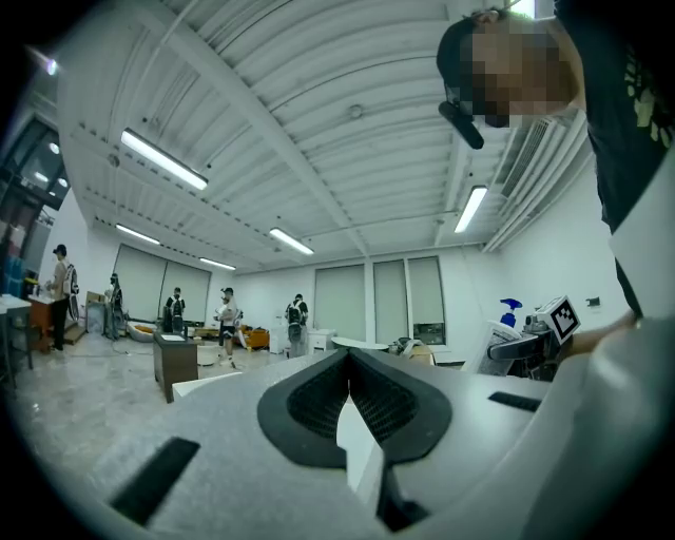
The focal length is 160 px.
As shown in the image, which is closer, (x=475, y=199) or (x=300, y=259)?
(x=475, y=199)

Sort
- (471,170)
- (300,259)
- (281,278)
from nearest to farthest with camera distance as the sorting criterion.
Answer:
1. (471,170)
2. (300,259)
3. (281,278)

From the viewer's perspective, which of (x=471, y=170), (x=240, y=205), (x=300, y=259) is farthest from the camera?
(x=300, y=259)

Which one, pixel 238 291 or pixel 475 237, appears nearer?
pixel 475 237

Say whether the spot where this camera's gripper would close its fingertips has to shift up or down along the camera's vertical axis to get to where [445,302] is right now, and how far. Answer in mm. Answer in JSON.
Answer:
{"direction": "down", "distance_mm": 659}

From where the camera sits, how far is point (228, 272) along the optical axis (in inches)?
232.07

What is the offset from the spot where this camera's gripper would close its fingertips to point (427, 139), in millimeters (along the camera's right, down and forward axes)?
(885, -1408, 1142)

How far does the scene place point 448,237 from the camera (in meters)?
3.17

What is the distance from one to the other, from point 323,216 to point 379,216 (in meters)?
0.99

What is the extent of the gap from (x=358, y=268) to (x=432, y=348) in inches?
104.57

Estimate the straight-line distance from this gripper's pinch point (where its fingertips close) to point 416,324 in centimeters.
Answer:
388.7

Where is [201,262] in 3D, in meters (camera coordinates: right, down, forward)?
(-5.237, -0.309, 4.865)

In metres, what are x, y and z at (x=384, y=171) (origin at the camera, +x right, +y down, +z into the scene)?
(0.531, -1.222, 1.744)

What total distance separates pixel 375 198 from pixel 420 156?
893 millimetres

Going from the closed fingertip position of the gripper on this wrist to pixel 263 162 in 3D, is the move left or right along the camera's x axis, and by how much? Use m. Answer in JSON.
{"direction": "left", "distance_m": 0.932}

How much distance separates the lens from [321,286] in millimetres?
4464

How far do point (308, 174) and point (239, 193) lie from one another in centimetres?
118.1

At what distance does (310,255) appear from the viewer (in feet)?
14.65

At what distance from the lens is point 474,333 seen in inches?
107.08

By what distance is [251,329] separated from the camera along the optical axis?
4.88 m

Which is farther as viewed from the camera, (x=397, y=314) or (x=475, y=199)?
(x=397, y=314)

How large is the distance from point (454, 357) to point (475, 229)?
282.4 cm

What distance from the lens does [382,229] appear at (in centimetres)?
311.2

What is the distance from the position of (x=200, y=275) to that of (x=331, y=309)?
5.24 meters

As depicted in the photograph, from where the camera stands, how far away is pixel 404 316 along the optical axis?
351.3 cm

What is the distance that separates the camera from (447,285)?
3.21 meters

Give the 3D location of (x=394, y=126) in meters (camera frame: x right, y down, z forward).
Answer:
(0.513, -1.383, 1.170)
